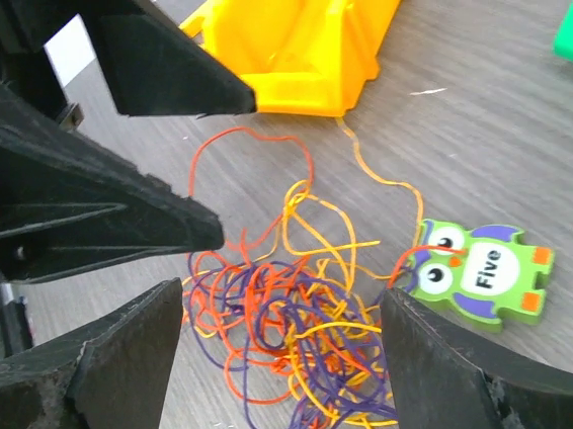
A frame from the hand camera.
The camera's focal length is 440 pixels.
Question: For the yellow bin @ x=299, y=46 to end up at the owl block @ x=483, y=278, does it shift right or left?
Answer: Right

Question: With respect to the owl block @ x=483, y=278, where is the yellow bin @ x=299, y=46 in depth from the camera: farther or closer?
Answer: Farther

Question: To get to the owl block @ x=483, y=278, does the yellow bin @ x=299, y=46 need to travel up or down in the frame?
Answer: Down

